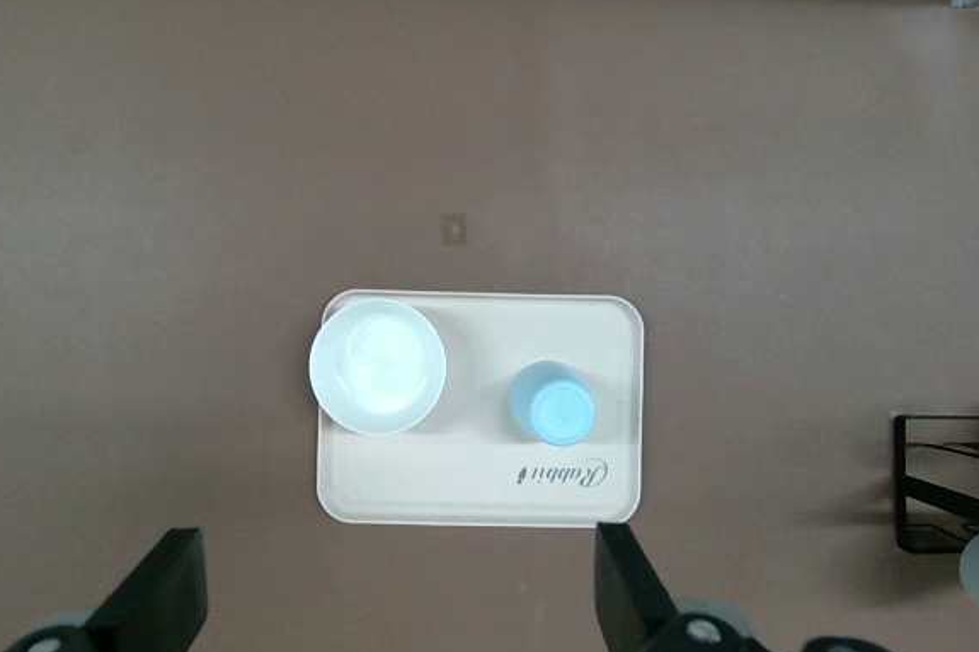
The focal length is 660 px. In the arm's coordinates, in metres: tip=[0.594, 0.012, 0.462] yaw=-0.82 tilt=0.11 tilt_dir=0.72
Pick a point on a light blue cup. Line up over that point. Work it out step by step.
Light blue cup: pixel (550, 404)
Where the gripper would land: (433, 367)
Gap right in the picture ≈ 0.098 m
Gap up in the picture ≈ -0.028 m
Picture right, in the arm's axes = (cos(yaw), sin(yaw)) = (cos(-0.82), sin(-0.82)) = (0.682, -0.731)
Picture up, in the arm's axes = (-sin(yaw), cos(yaw)) = (0.731, 0.682)
Move = gap right × picture right + gap up × picture up = 0.098 × (0.682, -0.731) + (-0.028) × (0.731, 0.682) = (0.046, -0.091) m
Goal = tip + move = (0.594, 0.012) + (0.046, -0.091) = (0.640, -0.079) m
Distance to move = √(0.046² + (-0.091)²) = 0.102 m
Lined up to begin with (within 0.02 m)? 0.102 ≥ 0.02, so no
